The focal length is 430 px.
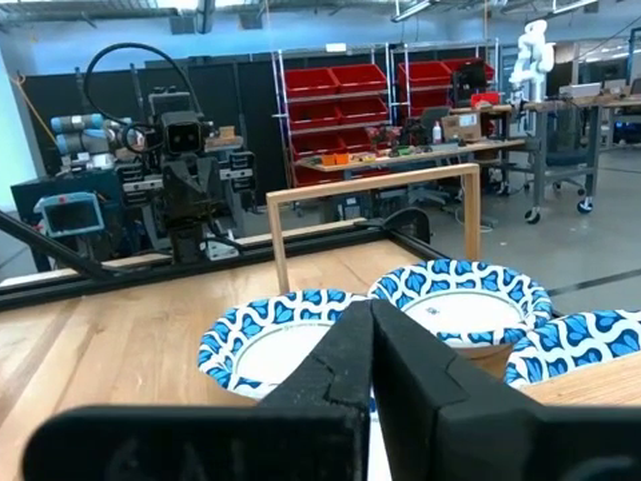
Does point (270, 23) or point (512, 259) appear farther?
point (270, 23)

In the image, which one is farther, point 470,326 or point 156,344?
point 156,344

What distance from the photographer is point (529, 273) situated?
2.64m

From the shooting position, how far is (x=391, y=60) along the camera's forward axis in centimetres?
479.9

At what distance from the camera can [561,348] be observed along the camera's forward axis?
0.33m

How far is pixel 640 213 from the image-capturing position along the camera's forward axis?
11.509ft

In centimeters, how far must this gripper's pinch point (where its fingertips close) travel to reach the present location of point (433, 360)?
3.8

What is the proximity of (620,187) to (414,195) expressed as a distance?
211.6 cm

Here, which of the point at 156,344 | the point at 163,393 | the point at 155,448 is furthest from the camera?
the point at 156,344

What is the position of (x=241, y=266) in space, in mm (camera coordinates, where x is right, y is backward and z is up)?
(-139, -757, -46)

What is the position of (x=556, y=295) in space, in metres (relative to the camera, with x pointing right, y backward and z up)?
(1.282, -2.318, -0.302)

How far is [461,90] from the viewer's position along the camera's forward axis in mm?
4603

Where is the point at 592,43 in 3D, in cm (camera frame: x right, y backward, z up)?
(328.0, -513.4, 237.8)

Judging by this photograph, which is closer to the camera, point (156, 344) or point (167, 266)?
point (156, 344)

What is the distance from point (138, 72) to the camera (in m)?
4.00

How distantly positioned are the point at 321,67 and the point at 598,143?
279.4 centimetres

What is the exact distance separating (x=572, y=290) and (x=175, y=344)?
241.5cm

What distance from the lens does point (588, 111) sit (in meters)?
3.67

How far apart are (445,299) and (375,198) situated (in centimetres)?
259.2

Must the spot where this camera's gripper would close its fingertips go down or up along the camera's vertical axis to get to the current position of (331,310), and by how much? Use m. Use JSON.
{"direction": "down", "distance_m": 0.054}

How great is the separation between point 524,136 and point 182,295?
3557 mm

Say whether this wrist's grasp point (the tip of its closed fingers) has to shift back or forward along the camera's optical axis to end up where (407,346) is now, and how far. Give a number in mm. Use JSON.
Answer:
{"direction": "back", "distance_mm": 32}

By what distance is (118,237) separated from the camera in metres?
2.77

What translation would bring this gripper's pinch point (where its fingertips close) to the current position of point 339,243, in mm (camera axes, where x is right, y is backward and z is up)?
(24, -691, 13)

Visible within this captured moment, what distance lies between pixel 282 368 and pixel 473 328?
20.0 centimetres

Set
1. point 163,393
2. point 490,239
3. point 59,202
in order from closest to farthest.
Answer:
1. point 163,393
2. point 59,202
3. point 490,239

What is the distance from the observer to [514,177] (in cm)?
454.7
